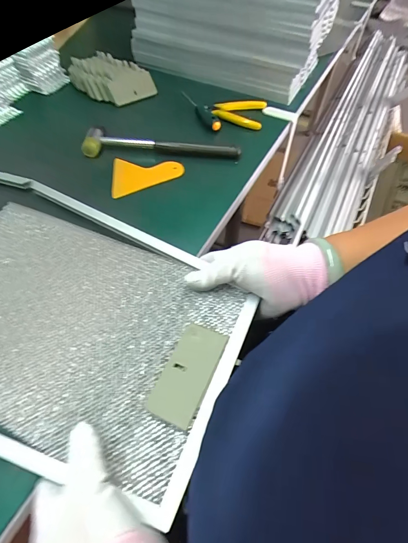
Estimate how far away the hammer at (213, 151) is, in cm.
48.4
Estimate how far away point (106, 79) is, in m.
0.566
